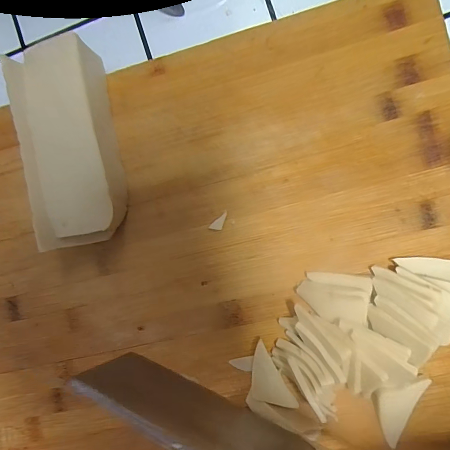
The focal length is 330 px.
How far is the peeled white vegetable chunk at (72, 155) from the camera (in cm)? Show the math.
Edges: (45, 39), (87, 245)
Real span ≈ 14.8 cm
Span in the image = √((87 - 45)² + (245 - 39)²) = 210 px
Depth = focal length · real span / span in the image = 330 · 14.8 / 210 = 23.3 cm
